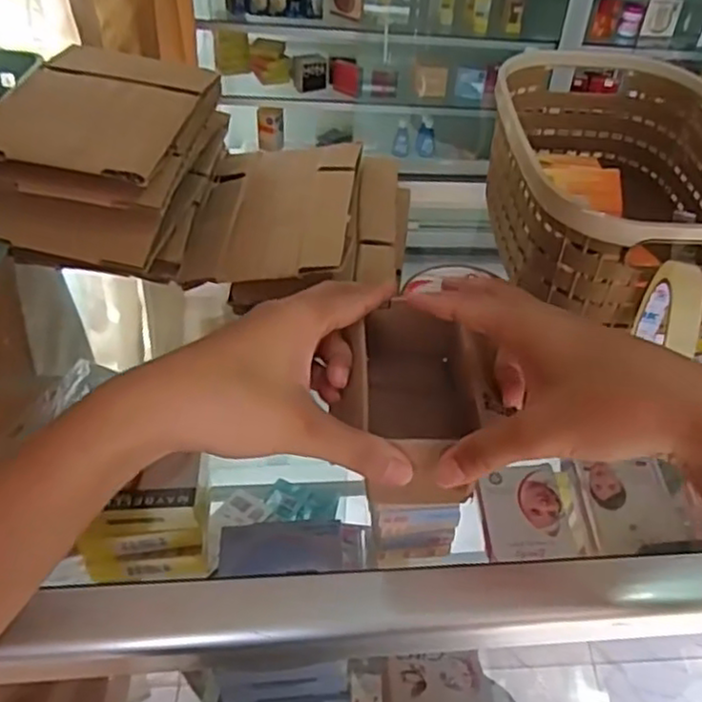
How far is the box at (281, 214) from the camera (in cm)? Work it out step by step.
Opposite edges: (177, 281), (360, 145)
Actual size ≈ 14.6 cm
Size in the image = √((360 - 177)² + (281 - 145)²) = 228 px
Focal length ≈ 690 px
Distance from the camera = focal length · actual size / size in the image = 690 · 14.6 / 228 = 44.2 cm
